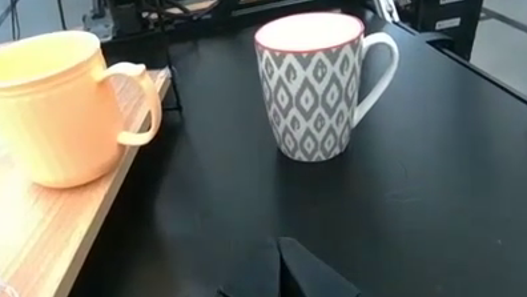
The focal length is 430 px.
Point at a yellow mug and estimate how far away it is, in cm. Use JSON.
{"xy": [59, 104], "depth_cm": 26.9}
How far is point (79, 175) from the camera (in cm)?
30.5
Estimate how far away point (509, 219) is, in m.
0.30
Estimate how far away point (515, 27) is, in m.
2.72
